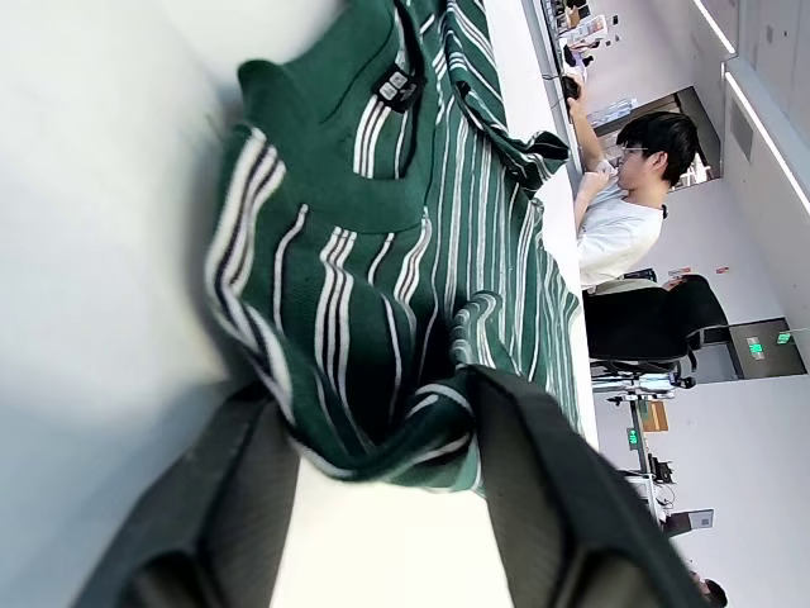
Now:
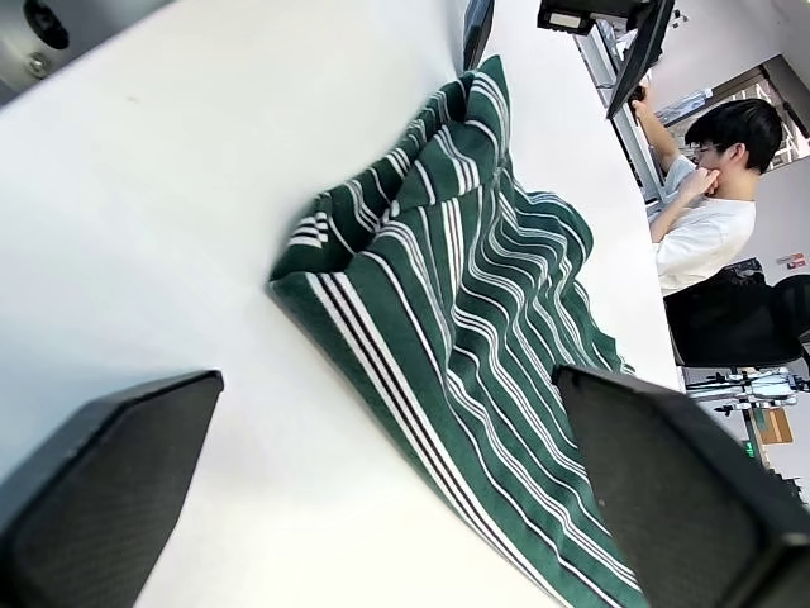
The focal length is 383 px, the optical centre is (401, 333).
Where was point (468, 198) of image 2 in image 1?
moved
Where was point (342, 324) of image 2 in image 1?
moved
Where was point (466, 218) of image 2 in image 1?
moved
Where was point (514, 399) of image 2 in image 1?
hidden
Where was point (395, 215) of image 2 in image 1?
moved
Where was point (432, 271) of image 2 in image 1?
moved
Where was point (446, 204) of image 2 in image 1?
moved
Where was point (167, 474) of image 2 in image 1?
on the gripper
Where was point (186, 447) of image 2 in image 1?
on the gripper
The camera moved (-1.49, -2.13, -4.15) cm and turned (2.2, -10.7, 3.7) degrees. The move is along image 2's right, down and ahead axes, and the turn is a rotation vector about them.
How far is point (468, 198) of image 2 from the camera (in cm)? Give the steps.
Match in image 1: it moved, so can't triangulate
Depth by eye ~ 19.5 cm
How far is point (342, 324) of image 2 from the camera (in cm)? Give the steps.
Match in image 1: it moved, so can't triangulate
Depth by eye ~ 12.8 cm
